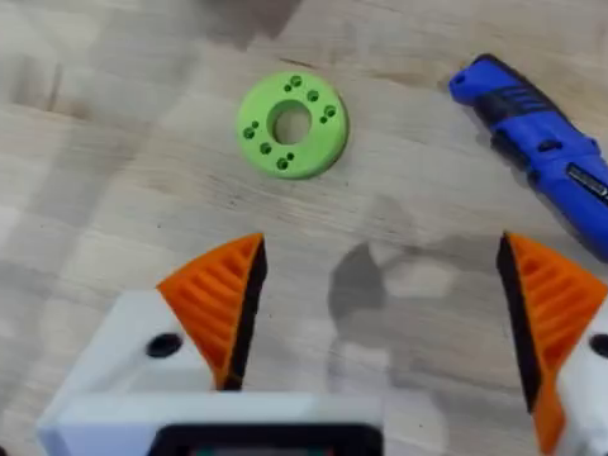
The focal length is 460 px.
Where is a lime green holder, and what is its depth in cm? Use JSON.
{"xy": [290, 89], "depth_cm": 38.4}
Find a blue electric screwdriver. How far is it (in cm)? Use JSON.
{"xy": [536, 137], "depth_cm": 33.6}
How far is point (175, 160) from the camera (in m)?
0.40
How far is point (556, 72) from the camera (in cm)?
38.3
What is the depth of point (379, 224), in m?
0.39
